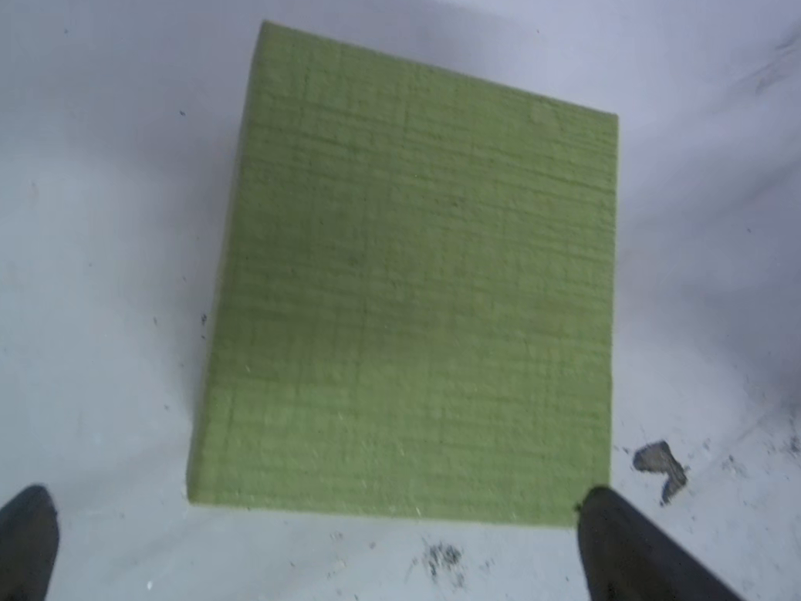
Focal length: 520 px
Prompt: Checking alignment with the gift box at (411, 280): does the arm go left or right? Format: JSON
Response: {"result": "right"}

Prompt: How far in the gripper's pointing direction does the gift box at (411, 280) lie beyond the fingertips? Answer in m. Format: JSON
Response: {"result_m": 0.069}

